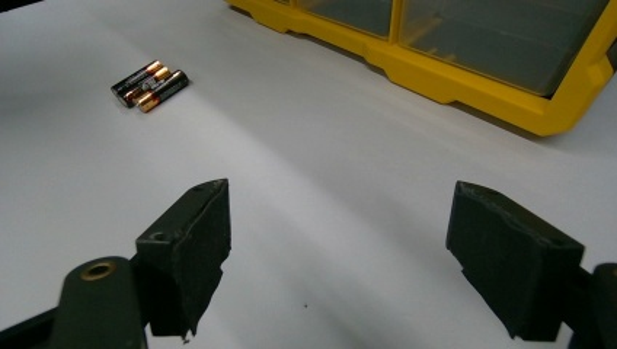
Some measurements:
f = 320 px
Input: Depth estimate for the spot at pixel x=102, y=191, please.
Output: 8.4 inches
Input: Depth estimate for the spot at pixel x=482, y=23, please.
Output: 7.9 inches
Input: Depth estimate for the spot at pixel x=339, y=122, please.
Output: 9.2 inches
Input: Depth estimate for the spot at pixel x=140, y=57, please.
Output: 13.2 inches
